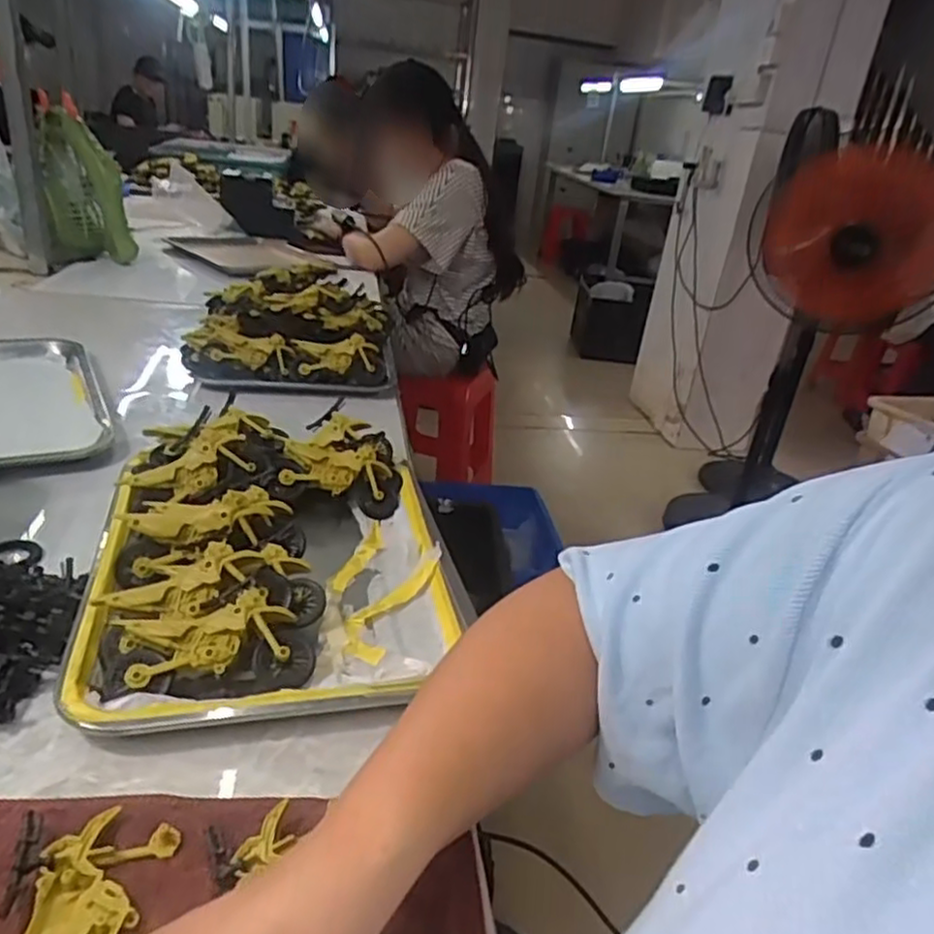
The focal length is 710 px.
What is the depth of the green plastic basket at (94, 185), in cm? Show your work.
Endpoints: (59, 105), (95, 257)
Physical size ≈ 29.2 cm
Size in pixels = √((95 - 59)² + (257 - 105)²) = 156 px
Distance = focal length × physical size / size in pixels = 710 × 29.2 / 156 = 132.9 cm
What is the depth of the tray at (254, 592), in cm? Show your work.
Endpoints: (78, 611), (474, 611)
Physical size ≈ 30.6 cm
Size in pixels = 474 - 78 = 396 px
Distance = focal length × physical size / size in pixels = 710 × 30.6 / 396 = 54.9 cm
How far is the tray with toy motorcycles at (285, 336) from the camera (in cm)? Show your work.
Endpoints: (183, 337), (388, 346)
Physical size ≈ 27.6 cm
Size in pixels = √((388 - 183)² + (346 - 337)²) = 205 px
Distance = focal length × physical size / size in pixels = 710 × 27.6 / 205 = 95.6 cm
